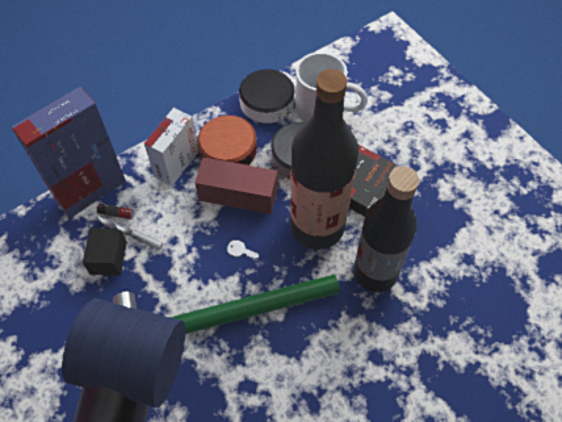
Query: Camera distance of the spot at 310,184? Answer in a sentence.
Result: Along the camera's viewing axis, the spot at 310,184 is 0.71 m out.
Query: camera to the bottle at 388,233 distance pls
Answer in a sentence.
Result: The estimated depth of the bottle at 388,233 from the camera is 0.69 m.
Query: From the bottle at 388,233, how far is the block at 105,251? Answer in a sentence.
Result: In the real scene, the bottle at 388,233 and the block at 105,251 are separated by 0.36 m, point to point.
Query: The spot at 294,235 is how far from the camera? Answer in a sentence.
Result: By my estimate, the spot at 294,235 is 0.85 m from the camera.
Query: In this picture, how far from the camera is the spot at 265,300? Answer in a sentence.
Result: The distance between the lens and the spot at 265,300 is 0.79 m.
